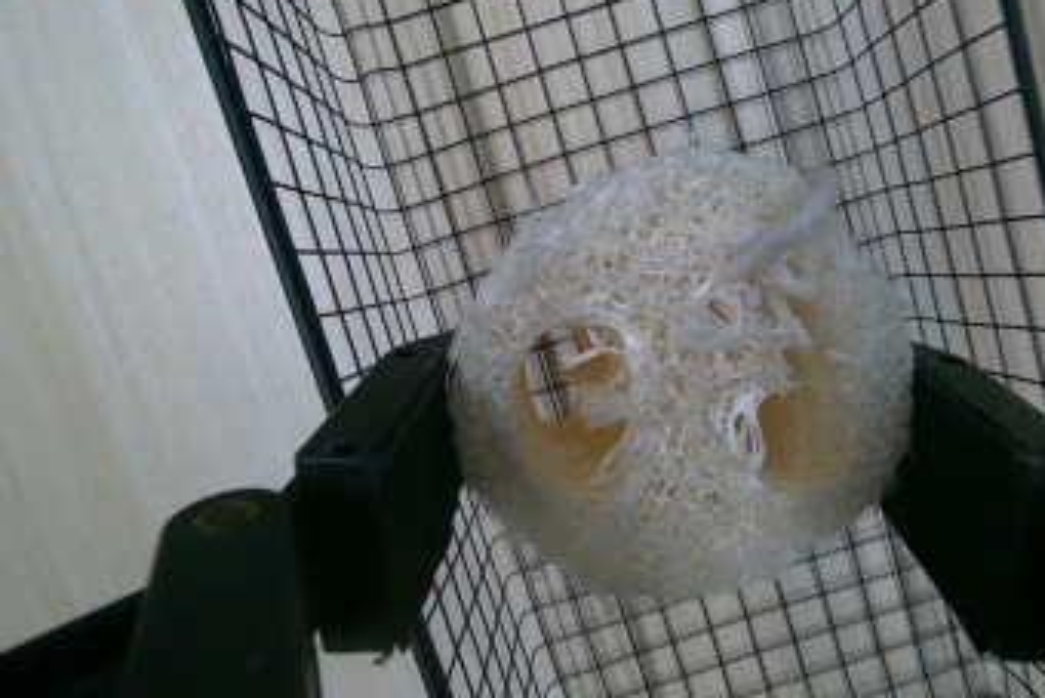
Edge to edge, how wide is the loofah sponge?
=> It measures about 5.8 cm.
